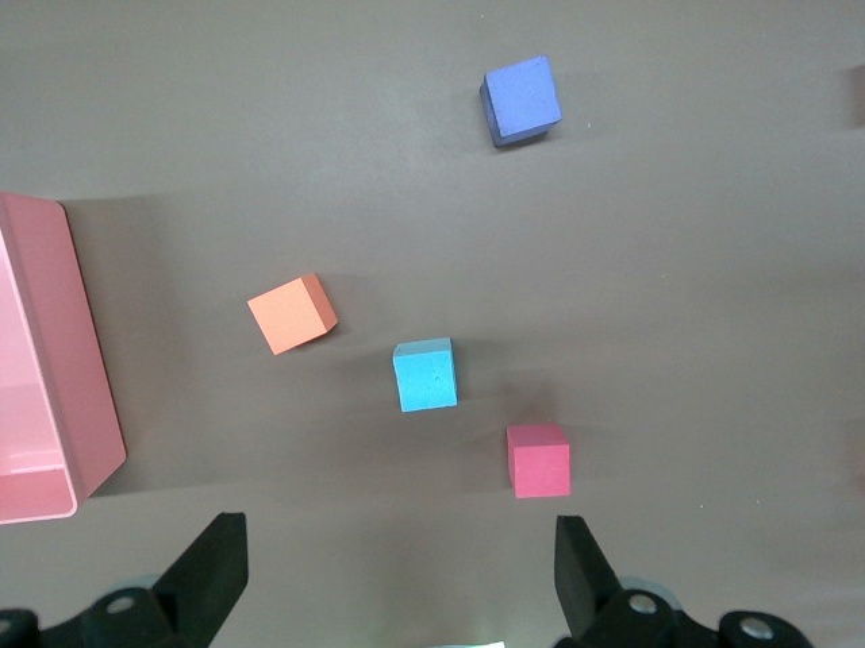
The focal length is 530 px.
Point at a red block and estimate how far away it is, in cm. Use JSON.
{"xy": [537, 461], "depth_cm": 55.0}
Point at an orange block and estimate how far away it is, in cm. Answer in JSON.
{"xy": [292, 315], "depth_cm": 51.6}
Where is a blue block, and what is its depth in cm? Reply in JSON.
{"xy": [425, 375], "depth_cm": 52.4}
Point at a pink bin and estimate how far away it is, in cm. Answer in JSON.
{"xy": [61, 351], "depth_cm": 51.9}
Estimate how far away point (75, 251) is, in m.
0.562
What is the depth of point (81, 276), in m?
0.569
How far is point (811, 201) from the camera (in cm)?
55.3
